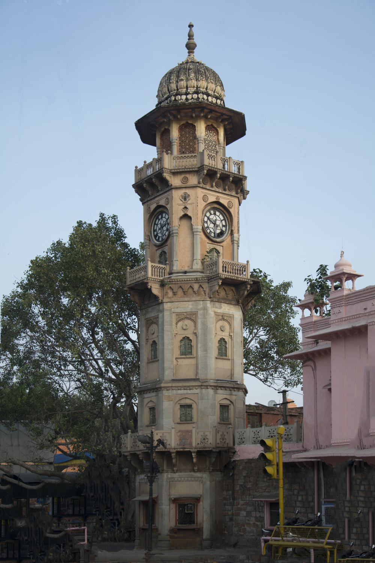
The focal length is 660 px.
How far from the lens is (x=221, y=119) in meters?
36.3

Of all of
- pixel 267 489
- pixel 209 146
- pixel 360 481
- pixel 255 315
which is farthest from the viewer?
pixel 255 315

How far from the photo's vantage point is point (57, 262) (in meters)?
39.9

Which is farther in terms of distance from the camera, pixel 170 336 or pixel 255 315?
pixel 255 315

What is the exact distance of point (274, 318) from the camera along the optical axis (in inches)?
1695

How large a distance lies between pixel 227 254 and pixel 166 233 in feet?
11.3

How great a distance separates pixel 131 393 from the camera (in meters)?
39.5

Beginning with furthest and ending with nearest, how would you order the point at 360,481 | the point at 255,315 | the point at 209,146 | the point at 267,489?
the point at 255,315 > the point at 209,146 > the point at 267,489 > the point at 360,481

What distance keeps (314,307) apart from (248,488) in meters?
8.78

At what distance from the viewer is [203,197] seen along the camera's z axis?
34.6 meters

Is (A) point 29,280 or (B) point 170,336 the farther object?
(A) point 29,280

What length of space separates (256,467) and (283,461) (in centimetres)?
355

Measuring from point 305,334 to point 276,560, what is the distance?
452 inches

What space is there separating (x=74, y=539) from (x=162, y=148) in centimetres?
2062

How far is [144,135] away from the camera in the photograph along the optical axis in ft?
125

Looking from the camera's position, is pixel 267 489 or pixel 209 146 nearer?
pixel 267 489

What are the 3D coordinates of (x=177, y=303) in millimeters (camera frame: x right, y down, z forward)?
(-480, 1121, 33375)

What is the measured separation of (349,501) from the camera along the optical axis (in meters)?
22.9

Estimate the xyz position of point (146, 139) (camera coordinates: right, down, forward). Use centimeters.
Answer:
(-236, -821, 3856)

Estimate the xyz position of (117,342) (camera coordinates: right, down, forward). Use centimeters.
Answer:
(-424, 365, 4003)

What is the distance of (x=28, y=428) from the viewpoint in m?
39.7

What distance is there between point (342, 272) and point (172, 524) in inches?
582

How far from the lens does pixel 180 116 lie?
1401 inches
